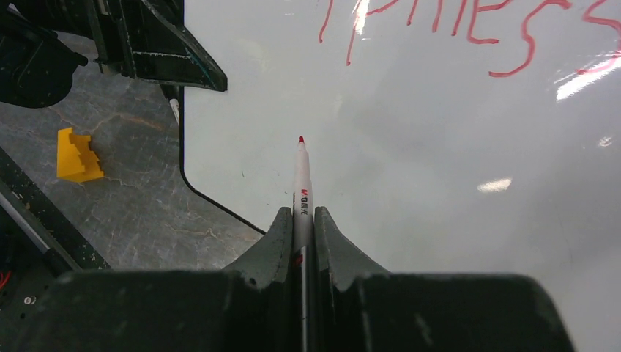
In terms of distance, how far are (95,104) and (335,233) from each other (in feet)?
1.53

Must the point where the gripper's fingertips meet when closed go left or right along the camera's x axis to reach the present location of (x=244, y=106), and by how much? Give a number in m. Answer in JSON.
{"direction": "left", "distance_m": 0.053}

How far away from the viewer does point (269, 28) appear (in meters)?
0.22

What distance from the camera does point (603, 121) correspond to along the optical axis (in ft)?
0.53

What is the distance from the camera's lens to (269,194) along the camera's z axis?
302mm

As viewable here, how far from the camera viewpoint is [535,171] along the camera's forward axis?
0.19 metres

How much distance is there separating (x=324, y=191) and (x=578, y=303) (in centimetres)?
19.5

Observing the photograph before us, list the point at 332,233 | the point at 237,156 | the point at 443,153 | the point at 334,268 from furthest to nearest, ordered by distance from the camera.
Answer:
the point at 237,156
the point at 443,153
the point at 332,233
the point at 334,268

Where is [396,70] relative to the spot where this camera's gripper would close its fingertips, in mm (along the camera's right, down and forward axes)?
(55, -83, 46)

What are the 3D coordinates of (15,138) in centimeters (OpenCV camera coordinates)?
(-41.9, -5.6, 44.7)

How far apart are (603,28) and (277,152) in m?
0.21

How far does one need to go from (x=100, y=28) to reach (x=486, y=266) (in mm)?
346

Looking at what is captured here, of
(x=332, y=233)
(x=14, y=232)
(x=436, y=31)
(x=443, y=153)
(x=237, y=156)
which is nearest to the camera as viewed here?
(x=332, y=233)

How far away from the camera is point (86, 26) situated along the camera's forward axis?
0.872 feet

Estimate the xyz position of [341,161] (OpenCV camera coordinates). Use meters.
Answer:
(0.025, -0.012, 0.248)

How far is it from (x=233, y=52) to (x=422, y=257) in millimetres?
222

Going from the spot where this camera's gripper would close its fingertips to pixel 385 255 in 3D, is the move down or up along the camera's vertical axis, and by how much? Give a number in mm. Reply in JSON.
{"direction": "down", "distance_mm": 50}

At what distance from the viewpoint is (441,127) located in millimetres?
200

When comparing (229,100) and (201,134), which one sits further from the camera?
(201,134)

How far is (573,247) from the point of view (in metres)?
0.20

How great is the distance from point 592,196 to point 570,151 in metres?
0.03

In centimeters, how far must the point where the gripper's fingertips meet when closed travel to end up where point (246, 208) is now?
19.0

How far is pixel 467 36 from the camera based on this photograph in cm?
17.1

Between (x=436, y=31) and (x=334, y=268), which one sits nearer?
(x=334, y=268)

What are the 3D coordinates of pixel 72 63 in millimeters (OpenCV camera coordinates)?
(-224, -108, 298)

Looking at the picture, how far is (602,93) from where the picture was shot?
0.16 m

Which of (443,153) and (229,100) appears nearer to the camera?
(443,153)
